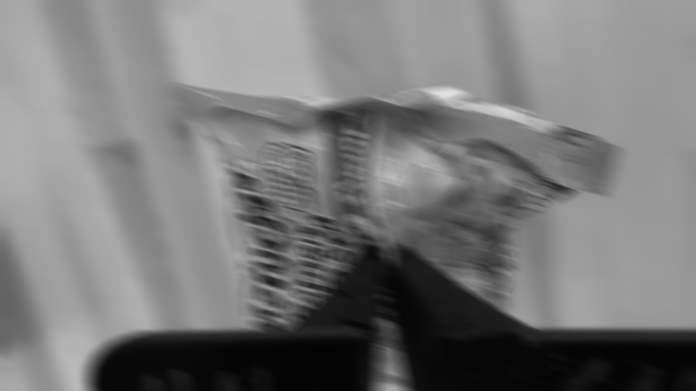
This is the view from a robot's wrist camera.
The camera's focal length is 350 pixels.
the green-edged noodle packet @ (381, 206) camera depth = 97 mm
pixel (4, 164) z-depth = 249 mm
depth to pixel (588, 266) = 191 mm
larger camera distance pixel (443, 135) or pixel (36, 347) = Pixel (36, 347)
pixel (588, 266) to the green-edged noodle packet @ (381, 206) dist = 158 mm
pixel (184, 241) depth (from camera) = 233 mm
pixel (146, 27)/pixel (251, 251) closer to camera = Pixel (251, 251)
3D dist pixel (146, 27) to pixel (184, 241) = 136 mm
